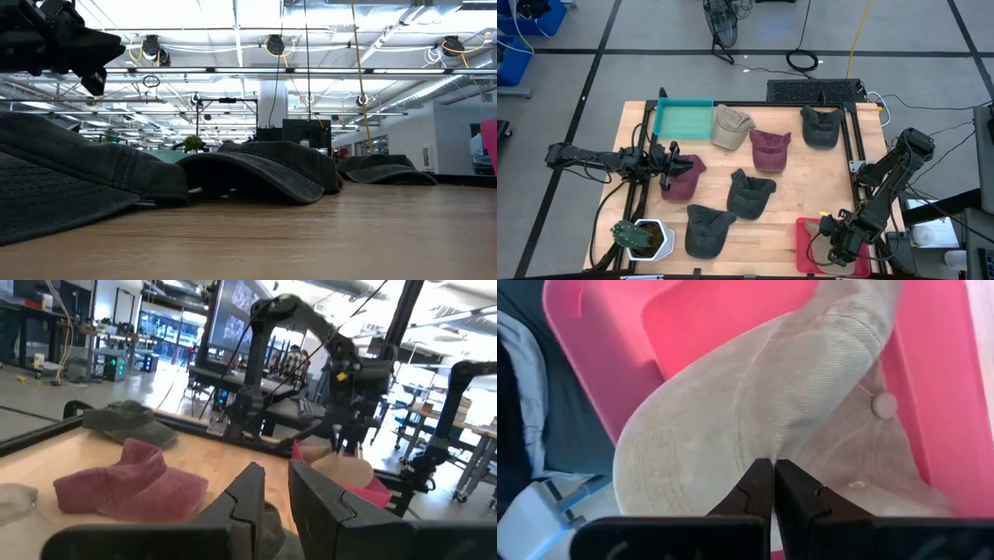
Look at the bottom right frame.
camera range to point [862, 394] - 6.5 inches
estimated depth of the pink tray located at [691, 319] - 7.6 inches
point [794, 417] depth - 4.6 inches
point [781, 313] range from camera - 6.8 inches
